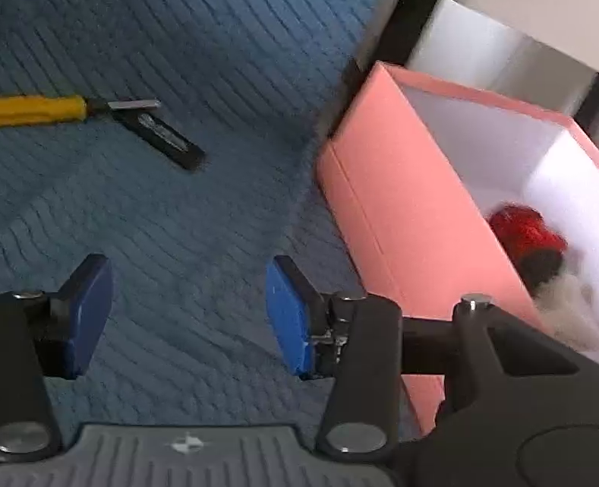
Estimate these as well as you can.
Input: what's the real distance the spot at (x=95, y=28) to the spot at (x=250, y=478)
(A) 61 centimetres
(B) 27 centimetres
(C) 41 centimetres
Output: (C) 41 centimetres
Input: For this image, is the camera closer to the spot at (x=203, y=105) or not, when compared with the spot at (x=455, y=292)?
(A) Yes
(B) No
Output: (B) No
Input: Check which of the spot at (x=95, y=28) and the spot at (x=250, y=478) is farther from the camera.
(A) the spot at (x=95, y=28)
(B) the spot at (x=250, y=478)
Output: (A) the spot at (x=95, y=28)
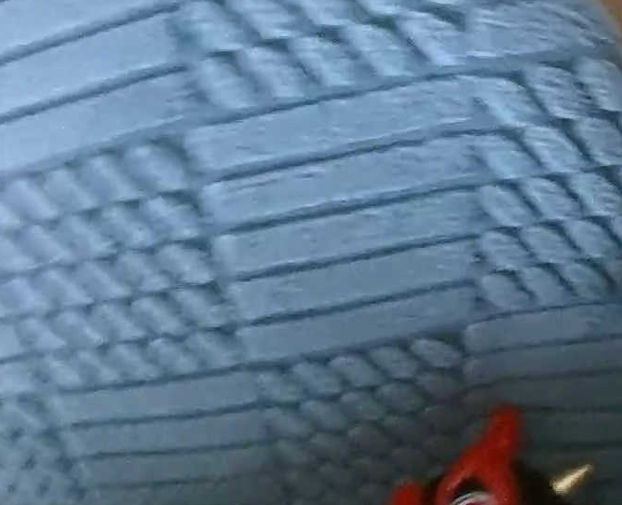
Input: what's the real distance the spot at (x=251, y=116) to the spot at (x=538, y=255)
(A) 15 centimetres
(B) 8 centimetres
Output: (B) 8 centimetres
